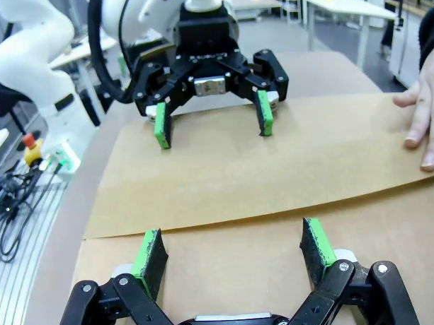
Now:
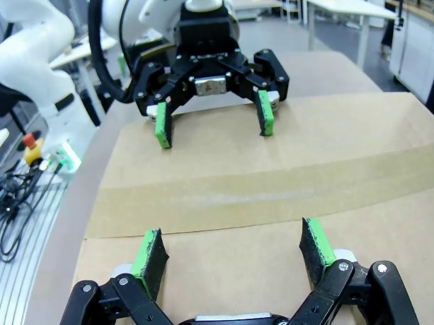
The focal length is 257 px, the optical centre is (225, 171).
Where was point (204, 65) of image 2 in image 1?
[203, 65]
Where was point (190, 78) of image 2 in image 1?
[190, 78]
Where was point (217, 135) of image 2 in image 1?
[216, 135]
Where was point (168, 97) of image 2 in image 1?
[168, 97]
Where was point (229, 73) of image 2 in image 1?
[228, 74]
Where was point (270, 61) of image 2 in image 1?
[269, 62]
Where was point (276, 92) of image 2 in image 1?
[275, 92]
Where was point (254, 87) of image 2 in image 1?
[253, 88]
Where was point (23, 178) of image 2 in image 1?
[23, 178]
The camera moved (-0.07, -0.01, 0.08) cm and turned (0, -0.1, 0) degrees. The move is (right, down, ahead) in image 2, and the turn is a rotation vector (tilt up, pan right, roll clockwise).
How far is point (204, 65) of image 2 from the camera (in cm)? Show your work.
In image 1: (203, 65)
Lens distortion: too large to triangulate
Depth ~ 26.2 cm
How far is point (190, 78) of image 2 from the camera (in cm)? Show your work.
In image 1: (190, 78)
Lens distortion: too large to triangulate
Depth ~ 25.8 cm
